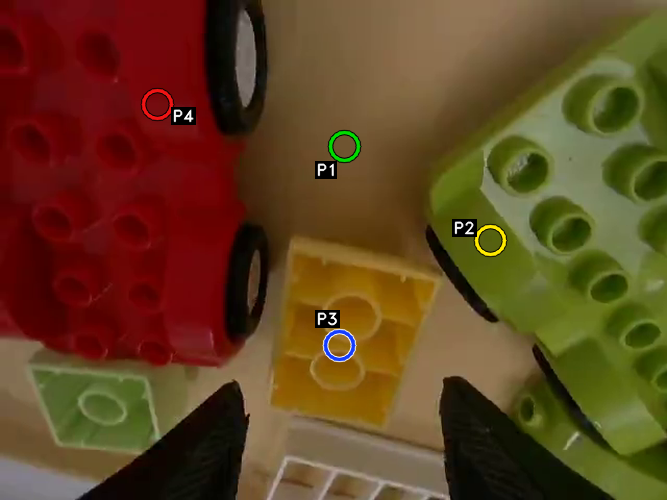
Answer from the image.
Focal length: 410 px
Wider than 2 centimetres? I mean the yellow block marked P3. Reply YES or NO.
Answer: YES
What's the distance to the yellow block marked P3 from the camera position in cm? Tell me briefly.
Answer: I'd say 9.5 centimetres.
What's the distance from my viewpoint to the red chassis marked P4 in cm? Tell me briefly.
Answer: Close to 6.6 centimetres.
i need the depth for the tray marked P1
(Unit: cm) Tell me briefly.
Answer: Its depth is about 9.6 centimetres.
